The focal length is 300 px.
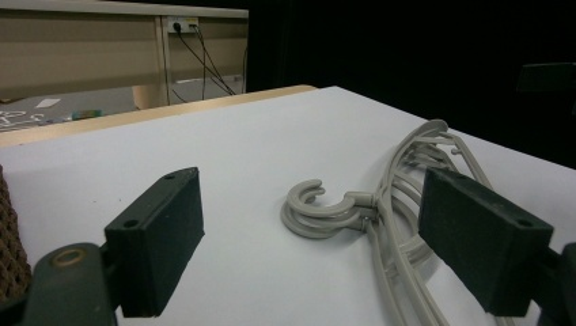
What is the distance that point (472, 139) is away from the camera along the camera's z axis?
0.535 m

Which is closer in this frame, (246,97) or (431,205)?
(431,205)

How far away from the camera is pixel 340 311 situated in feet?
0.694

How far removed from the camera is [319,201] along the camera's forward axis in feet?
1.061

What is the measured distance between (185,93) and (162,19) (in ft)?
1.731

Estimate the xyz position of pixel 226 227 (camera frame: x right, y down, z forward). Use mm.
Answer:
(-57, 59, 271)

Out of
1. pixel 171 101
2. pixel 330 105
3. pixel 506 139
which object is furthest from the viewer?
pixel 171 101

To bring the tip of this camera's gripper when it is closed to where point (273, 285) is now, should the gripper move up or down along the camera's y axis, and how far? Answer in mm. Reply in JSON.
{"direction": "down", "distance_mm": 86}

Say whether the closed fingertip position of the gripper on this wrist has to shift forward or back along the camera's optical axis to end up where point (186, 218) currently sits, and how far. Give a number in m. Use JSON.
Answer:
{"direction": "back", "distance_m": 0.029}

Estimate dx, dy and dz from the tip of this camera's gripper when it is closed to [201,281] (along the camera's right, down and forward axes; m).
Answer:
(-0.074, 0.081, 0.105)

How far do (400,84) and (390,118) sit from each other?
0.560m

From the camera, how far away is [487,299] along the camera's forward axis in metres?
0.072

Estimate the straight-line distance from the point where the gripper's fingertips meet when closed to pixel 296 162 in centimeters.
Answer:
27.8

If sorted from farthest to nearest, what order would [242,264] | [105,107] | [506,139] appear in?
1. [105,107]
2. [506,139]
3. [242,264]

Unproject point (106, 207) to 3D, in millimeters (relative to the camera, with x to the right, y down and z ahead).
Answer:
(-170, 41, 275)

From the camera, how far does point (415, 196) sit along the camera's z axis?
0.333 m

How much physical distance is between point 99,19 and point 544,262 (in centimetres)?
180.7

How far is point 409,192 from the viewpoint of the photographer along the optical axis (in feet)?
1.103

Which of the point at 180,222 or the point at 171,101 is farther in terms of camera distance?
the point at 171,101

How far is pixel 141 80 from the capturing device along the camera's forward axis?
1.696 meters

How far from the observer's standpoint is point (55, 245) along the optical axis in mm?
230

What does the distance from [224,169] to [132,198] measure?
10.6 cm

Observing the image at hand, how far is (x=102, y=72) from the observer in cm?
153.9

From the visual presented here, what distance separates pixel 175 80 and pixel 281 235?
1790mm

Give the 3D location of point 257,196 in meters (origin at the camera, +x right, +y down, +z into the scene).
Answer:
(-0.033, 0.036, 0.319)

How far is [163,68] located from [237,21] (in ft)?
1.830
